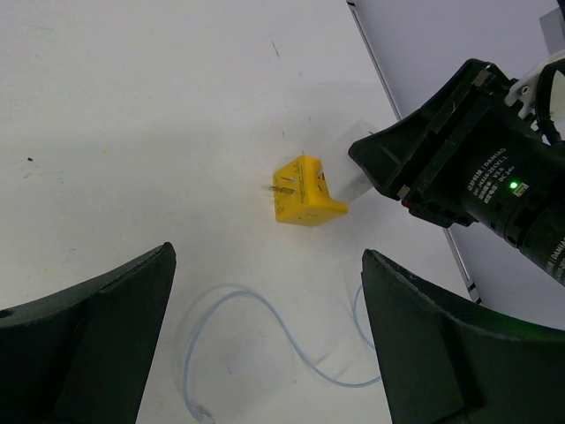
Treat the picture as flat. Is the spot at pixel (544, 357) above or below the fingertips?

below

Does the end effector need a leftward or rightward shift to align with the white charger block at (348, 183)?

right

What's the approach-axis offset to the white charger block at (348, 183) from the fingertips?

about 146 mm

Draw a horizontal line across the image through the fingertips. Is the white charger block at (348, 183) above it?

yes

